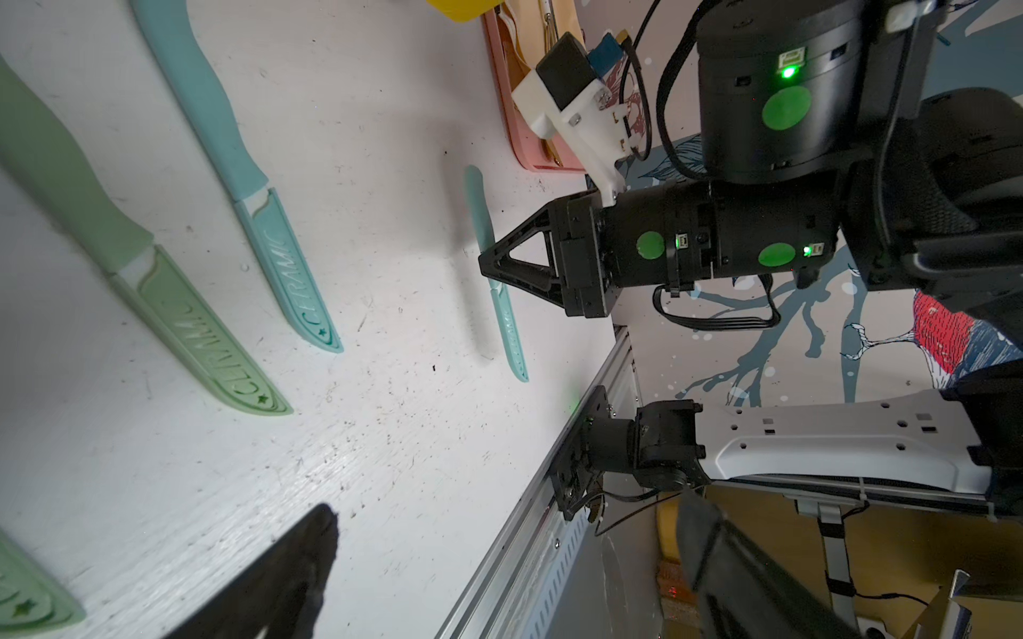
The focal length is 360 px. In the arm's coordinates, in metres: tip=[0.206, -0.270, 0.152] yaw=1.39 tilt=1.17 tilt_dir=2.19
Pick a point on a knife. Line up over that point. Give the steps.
Knife: pixel (126, 251)
Where the gripper would land: (254, 472)
Gap right in the image: about -0.059 m
Gap up in the image: about 0.081 m
Image right, in the arm's axes = (cos(yaw), sin(yaw)) = (cos(1.39), sin(1.39)) = (0.180, 0.984)
Image up, in the arm's axes = (-sin(yaw), cos(yaw)) = (-0.984, 0.180)
Move = gap right * image right + gap up * image up = -0.059 * (0.180, 0.984) + 0.081 * (-0.984, 0.180) = (-0.090, -0.043) m
Target = tip + move = (0.206, -0.270) + (-0.090, -0.043) = (0.116, -0.313) m
Length of the move = sqrt((-0.090)^2 + (-0.043)^2) = 0.100 m
Lined up before moving (within 0.02 m)? 0.100 >= 0.02, so no
